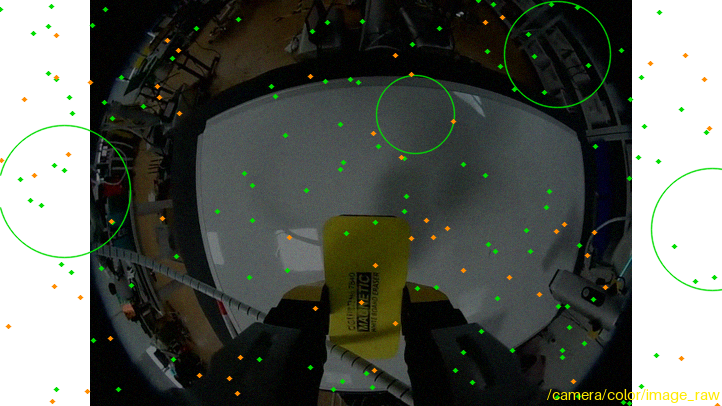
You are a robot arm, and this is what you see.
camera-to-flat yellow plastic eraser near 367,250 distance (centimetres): 9.1
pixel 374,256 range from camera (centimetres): 9.1
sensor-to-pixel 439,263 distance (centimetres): 20.6
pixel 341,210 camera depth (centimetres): 20.0
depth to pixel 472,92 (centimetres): 18.1
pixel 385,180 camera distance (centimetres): 19.6
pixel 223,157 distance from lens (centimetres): 19.4
